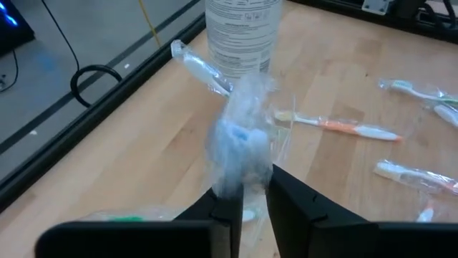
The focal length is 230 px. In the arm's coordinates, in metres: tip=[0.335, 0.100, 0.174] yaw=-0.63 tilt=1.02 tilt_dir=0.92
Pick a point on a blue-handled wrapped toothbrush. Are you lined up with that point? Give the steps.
Blue-handled wrapped toothbrush: at (240, 153)
Going straight down, the gripper lands at: (252, 171)
Offset right in the picture ≈ -0.008 m
Offset up in the picture ≈ -0.006 m (measured in the arm's xy plane; from this camera angle, the point appears above the landing spot)
Picture right, in the arm's axes = (cos(yaw), sin(yaw)) = (cos(-0.63), sin(-0.63)) = (0.808, -0.589)
Picture up, in the arm's axes = (-sin(yaw), cos(yaw)) = (0.589, 0.808)
Move = offset right · picture right + offset up · picture up = -0.008 · (0.808, -0.589) + (-0.006) · (0.589, 0.808) = (-0.010, 0.000) m
New position = tip + move = (0.335, 0.100) + (-0.010, 0.000) = (0.325, 0.100) m
Length of the move = √((-0.010)² + 0.000²) = 0.010 m
Lined up (within 0.02 m)? 0.010 < 0.02, so yes
